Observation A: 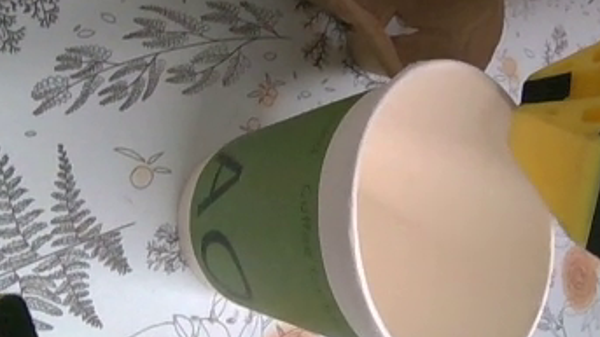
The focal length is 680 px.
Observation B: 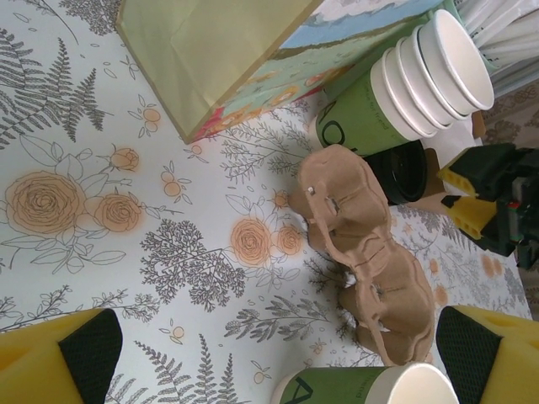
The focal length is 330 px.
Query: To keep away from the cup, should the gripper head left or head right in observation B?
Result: left
